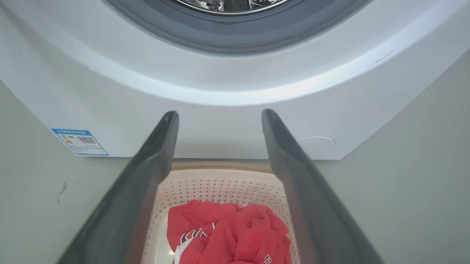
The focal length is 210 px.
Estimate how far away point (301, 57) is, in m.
0.28
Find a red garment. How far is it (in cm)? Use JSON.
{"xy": [237, 233], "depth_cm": 32.2}
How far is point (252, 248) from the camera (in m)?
0.30
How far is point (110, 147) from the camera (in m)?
0.44
